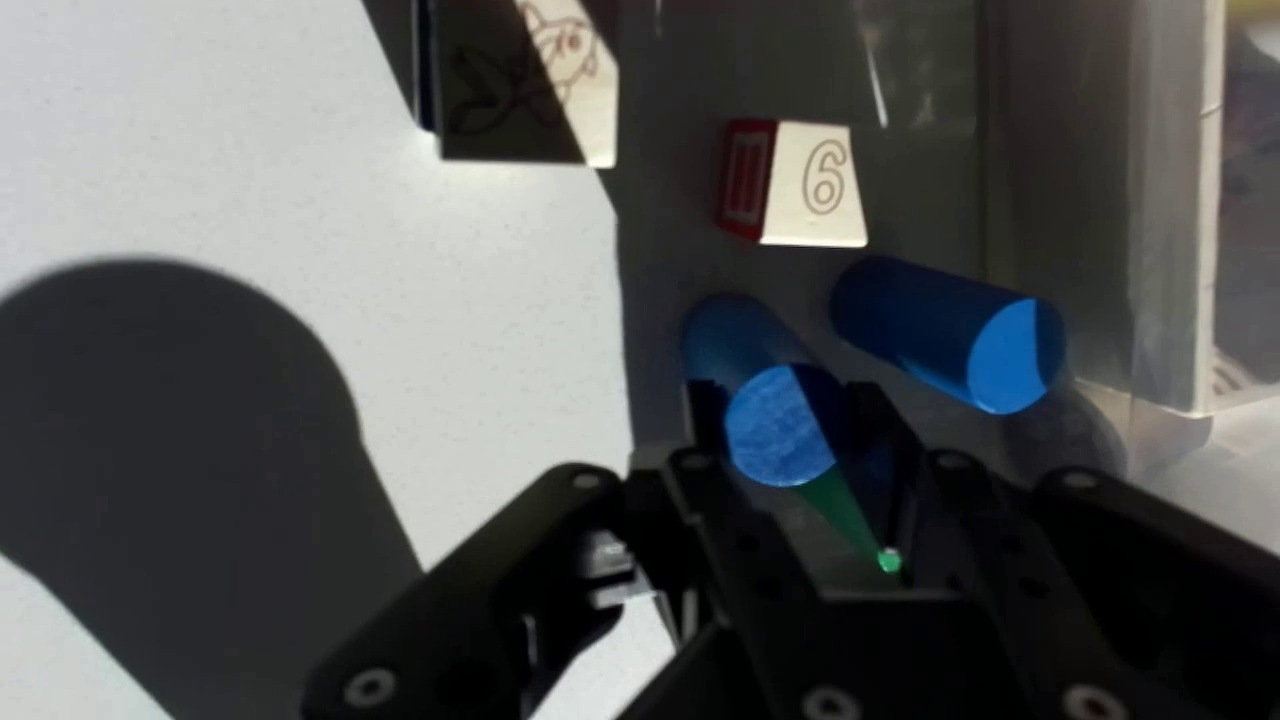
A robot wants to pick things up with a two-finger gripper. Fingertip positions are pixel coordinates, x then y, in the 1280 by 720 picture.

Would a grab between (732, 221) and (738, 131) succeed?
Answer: No

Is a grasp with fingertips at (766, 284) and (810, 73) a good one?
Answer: Yes

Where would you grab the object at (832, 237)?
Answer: [[760, 273], [801, 83]]

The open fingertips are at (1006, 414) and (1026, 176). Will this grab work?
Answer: No

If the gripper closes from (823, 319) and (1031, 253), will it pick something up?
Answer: No

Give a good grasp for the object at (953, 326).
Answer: [[892, 408], [974, 235]]

